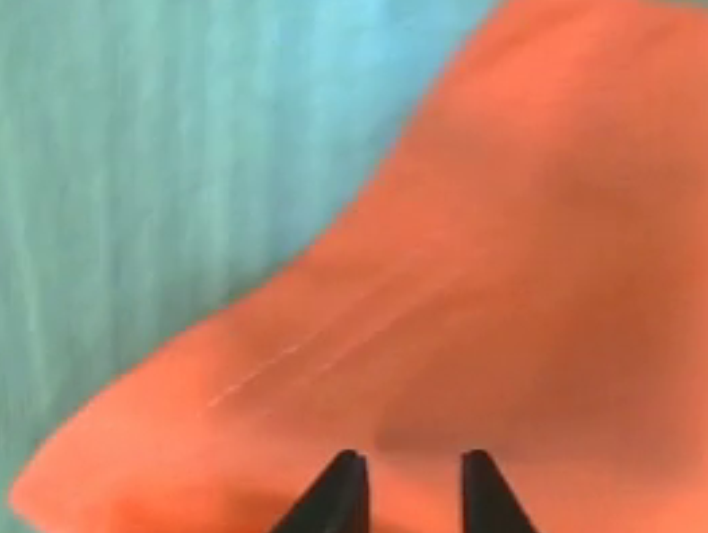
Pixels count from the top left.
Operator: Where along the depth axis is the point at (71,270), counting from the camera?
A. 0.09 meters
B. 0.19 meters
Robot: B.
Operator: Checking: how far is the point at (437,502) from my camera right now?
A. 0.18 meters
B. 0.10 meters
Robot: A.
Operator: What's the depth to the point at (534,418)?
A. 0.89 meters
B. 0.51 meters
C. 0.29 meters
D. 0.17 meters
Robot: D.
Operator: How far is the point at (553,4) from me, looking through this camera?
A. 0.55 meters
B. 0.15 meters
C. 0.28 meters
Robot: B.
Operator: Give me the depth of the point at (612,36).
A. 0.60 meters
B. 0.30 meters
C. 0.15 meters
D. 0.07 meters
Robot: C.
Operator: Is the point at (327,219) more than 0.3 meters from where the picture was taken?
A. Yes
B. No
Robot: B.
